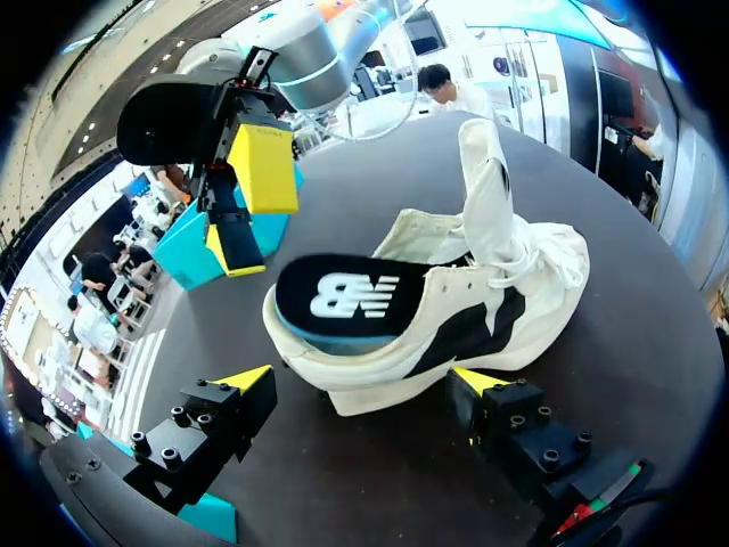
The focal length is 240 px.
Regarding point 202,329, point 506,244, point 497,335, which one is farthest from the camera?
point 202,329

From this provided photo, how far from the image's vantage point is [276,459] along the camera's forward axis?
0.573 ft

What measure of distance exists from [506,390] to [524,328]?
3.34 inches

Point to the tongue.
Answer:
(491,182)

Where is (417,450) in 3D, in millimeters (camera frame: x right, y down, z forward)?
(43, 134, 150)

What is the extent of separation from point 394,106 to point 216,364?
1986 mm

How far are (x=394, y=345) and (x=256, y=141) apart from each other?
123 mm

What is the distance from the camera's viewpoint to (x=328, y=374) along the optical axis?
0.133 metres

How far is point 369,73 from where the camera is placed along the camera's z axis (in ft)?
8.468

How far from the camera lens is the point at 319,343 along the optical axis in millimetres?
140

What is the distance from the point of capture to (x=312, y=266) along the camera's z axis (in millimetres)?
144

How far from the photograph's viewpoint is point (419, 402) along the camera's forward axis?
17.8cm

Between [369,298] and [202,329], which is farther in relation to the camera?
[202,329]

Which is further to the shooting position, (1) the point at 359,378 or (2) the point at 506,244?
(1) the point at 359,378

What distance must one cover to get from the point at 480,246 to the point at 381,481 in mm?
183

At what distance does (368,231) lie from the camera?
363mm

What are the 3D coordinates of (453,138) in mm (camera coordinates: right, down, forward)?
(246, -378, 534)

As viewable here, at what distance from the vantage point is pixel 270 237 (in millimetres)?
417
